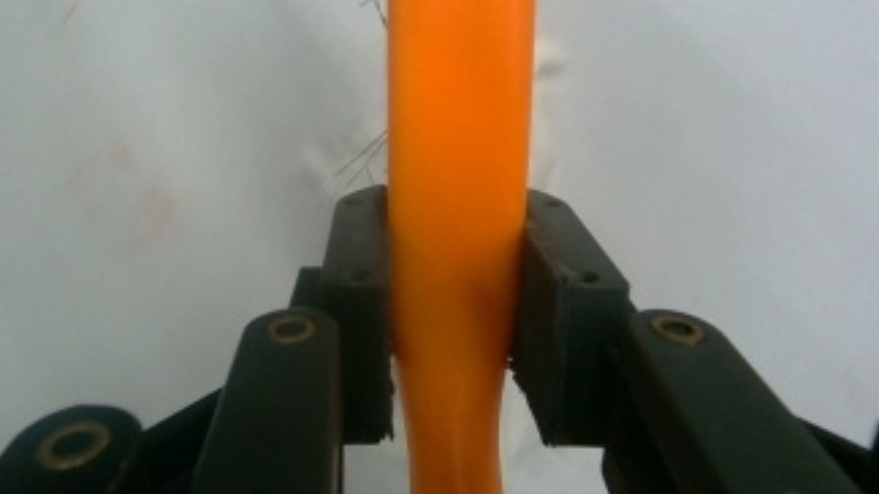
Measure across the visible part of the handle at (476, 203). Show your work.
Real size ≈ 2.1 cm
Endpoints: (389, 203), (524, 203)
Size in the image = 524 - 389 = 135 px
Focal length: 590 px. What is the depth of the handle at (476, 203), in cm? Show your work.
Distance = focal length * real size / size in the image = 590 * 2.1 / 135 = 9.2 cm
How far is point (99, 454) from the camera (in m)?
0.056
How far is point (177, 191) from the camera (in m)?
0.242
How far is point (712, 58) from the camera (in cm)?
24.7
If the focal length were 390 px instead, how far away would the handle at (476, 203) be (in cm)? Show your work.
Distance = focal length * real size / size in the image = 390 * 2.1 / 135 = 6.1 cm
